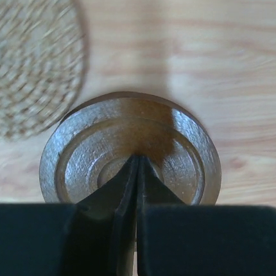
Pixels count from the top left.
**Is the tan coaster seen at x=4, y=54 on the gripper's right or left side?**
I'm going with left.

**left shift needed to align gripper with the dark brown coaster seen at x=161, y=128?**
no

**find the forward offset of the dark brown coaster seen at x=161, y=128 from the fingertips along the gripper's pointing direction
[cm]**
The dark brown coaster seen at x=161, y=128: 1.2 centimeters.

